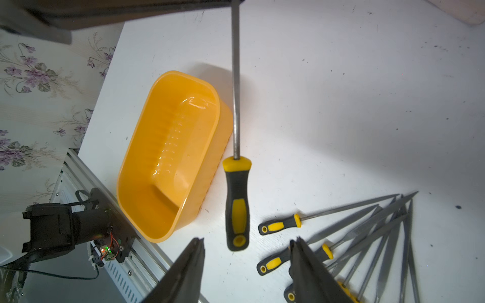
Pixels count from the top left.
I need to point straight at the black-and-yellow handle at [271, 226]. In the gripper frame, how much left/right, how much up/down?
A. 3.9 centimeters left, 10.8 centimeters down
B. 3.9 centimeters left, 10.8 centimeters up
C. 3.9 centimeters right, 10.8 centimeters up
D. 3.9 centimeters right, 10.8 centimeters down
D
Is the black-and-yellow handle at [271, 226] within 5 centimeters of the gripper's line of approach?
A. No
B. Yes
A
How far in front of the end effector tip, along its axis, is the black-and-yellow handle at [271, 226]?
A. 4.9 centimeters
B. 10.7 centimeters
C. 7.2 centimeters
B
